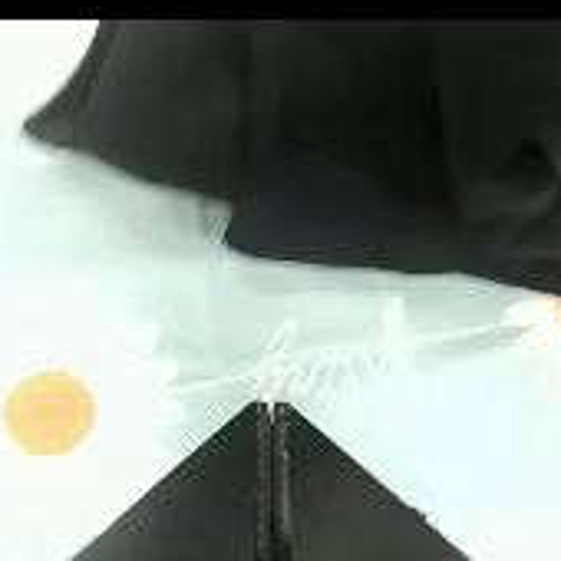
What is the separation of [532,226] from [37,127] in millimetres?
261

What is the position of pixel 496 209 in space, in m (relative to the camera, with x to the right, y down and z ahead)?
(0.115, -0.038, 0.421)

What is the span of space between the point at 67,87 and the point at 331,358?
0.586ft

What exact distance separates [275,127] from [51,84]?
0.104 meters

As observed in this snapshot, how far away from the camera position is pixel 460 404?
1.418 feet

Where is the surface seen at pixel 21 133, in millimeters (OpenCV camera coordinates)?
(-112, -63, 346)

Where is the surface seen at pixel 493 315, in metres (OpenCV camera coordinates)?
(0.120, 0.020, 0.446)

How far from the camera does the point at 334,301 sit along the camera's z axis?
40.4 centimetres

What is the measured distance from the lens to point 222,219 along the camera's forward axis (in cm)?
38.2

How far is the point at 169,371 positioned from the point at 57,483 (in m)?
0.069

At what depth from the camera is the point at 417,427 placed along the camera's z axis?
0.420 m

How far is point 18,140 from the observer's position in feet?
1.131

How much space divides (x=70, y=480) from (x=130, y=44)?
19.4cm

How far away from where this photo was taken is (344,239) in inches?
15.72

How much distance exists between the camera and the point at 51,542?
0.338m

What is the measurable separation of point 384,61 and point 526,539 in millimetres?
277

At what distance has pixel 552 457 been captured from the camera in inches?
18.04

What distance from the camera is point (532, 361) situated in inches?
17.95
